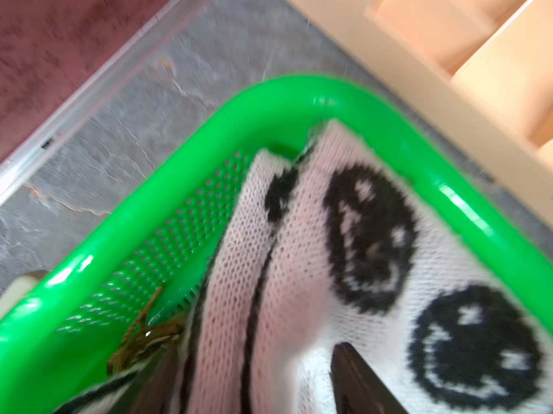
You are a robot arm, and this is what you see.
Q1. How much does the wrist need to advance for the fingertips to be even with the shallow bright green basket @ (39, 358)?
A1. ~2.5 centimeters.

Q2. What's the planar correction from the current tool axis to the shallow bright green basket?
A2. 10.9 centimeters to the left / 3.8 centimeters down.

